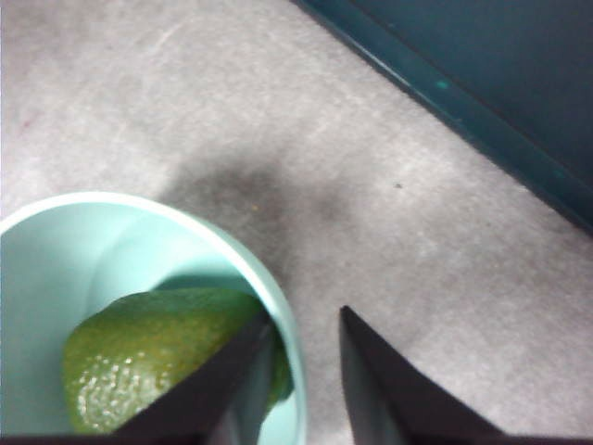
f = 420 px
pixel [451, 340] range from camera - 0.156 m
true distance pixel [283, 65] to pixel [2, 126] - 0.130 m
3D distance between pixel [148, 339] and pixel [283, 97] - 0.098 m
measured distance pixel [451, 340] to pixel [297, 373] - 0.074 m
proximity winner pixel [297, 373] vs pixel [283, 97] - pixel [297, 373]
